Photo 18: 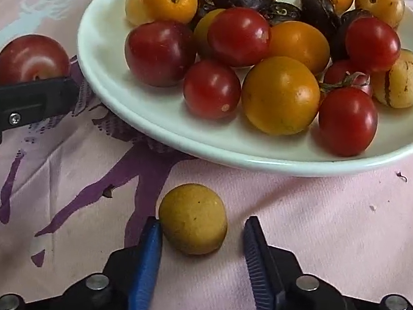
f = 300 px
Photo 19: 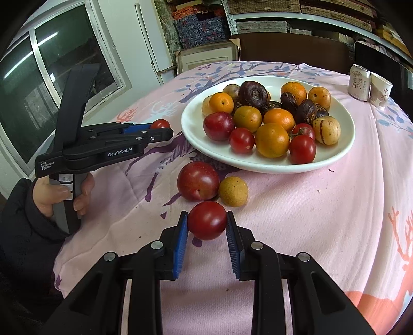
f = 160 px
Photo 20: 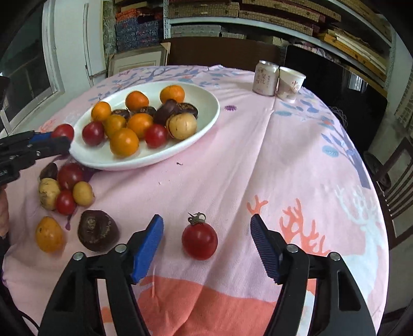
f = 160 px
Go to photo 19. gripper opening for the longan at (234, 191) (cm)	2.7
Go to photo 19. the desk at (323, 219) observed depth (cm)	11.4
